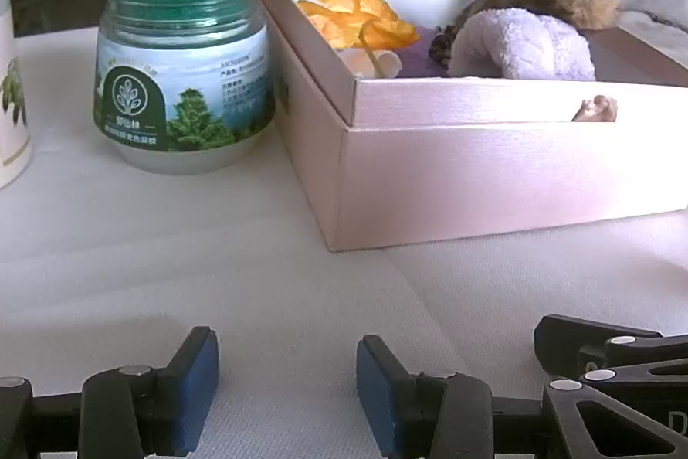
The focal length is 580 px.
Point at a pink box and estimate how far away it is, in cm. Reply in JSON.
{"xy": [397, 161], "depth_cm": 19.5}
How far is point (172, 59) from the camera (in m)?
0.219
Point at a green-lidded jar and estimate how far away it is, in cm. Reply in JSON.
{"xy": [182, 69], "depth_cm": 22.1}
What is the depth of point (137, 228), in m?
0.219
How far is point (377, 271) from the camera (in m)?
0.206
